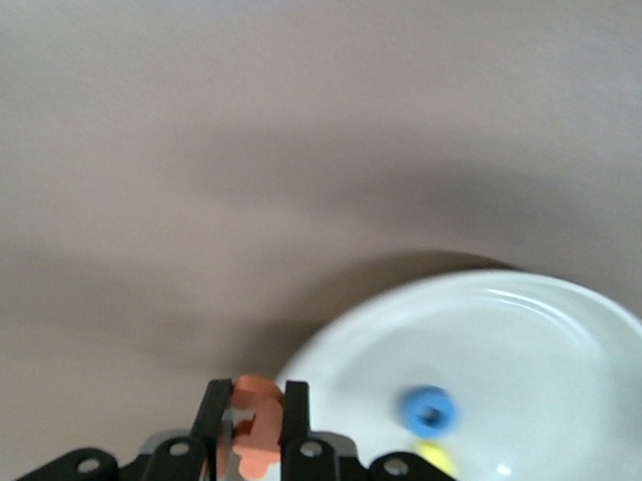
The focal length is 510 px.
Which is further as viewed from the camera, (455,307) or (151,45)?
(455,307)

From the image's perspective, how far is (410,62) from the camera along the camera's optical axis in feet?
0.667

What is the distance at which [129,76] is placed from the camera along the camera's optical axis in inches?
7.65

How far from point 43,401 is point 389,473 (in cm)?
19.7

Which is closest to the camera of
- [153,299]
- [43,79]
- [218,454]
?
[218,454]

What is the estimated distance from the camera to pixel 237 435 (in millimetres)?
149

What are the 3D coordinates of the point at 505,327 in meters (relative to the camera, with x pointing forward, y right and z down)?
(0.237, 0.084, 0.039)

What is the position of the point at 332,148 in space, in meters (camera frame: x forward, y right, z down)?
(0.211, 0.004, -0.038)

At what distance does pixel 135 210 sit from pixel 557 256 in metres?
0.189

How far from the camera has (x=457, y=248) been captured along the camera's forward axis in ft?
0.756

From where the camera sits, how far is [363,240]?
22.5 cm

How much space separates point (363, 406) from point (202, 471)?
0.469 ft

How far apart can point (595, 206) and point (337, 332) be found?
128 millimetres

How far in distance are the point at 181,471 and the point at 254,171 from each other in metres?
0.129

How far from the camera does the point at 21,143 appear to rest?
19.8 cm

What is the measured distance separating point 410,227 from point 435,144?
3.7 centimetres

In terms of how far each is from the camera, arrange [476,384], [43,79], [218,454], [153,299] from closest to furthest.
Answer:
[218,454]
[43,79]
[153,299]
[476,384]

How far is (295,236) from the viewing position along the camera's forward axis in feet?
0.727

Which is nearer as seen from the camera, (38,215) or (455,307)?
(38,215)

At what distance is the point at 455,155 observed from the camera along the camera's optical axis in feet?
0.712

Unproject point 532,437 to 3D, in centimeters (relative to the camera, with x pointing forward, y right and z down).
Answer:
(26.1, 10.6, 9.8)

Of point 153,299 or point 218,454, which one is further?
point 153,299

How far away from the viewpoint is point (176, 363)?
0.775 ft
